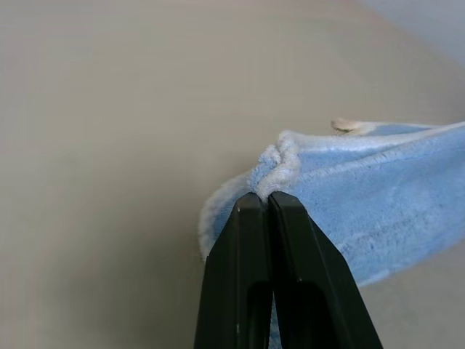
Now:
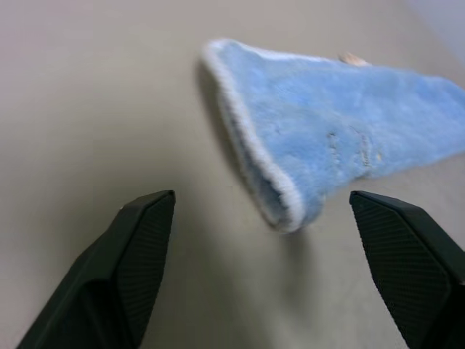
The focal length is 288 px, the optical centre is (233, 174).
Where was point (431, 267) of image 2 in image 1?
on the gripper
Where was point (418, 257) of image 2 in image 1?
on the gripper
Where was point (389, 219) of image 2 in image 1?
on the gripper
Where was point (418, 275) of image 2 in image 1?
on the gripper
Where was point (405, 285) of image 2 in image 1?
on the gripper
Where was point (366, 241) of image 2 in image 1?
on the gripper
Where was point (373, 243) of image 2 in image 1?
on the gripper
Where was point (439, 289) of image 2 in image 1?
on the gripper
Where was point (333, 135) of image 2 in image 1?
moved
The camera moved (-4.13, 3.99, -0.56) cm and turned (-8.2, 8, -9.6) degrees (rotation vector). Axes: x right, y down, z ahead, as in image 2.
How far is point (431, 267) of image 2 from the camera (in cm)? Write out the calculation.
Same point in image 1: it moves with the camera, so can't triangulate
Depth by eye ≈ 6.2 cm
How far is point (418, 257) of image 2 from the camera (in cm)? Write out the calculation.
Same point in image 1: it moves with the camera, so can't triangulate
Depth by eye ≈ 6.7 cm
